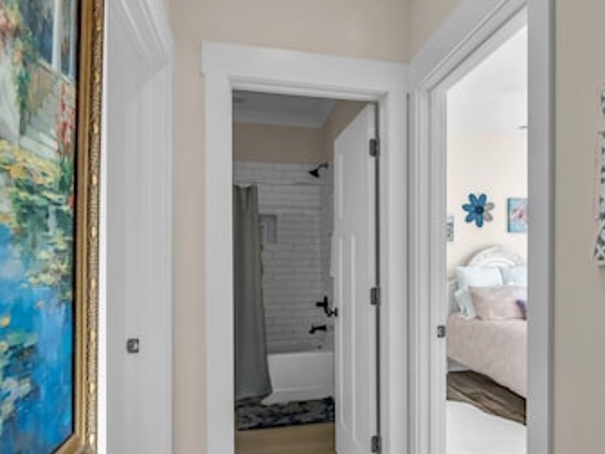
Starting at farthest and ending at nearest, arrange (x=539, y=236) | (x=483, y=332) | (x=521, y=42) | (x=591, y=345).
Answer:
(x=483, y=332), (x=521, y=42), (x=539, y=236), (x=591, y=345)

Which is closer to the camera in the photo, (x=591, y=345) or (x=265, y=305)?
(x=591, y=345)

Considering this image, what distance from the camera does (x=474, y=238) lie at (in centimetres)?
517

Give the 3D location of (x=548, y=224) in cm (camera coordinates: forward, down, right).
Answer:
(122, -1, 63)

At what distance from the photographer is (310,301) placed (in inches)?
200

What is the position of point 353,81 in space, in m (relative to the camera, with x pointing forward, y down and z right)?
(2.24, -0.63, 0.24)

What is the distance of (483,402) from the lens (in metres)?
3.77

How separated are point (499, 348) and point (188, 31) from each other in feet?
10.8

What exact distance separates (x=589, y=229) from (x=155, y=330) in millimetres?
1554

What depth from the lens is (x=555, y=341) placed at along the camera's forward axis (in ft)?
3.85

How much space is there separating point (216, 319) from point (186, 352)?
0.58ft

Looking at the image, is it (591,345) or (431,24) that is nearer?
(591,345)

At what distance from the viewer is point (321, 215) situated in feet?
16.7

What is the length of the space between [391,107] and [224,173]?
80 centimetres

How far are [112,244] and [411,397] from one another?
4.53 feet

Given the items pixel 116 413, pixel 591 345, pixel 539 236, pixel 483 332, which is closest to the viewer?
pixel 591 345

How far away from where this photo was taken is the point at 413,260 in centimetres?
215

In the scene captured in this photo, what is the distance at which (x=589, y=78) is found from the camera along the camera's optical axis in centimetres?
110

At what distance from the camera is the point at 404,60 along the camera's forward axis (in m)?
2.30

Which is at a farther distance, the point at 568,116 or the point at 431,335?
the point at 431,335

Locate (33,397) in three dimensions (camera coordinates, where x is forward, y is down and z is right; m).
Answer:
(0.75, 0.25, -0.38)

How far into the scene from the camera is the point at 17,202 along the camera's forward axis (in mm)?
716

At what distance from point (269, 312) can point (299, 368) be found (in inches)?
41.4
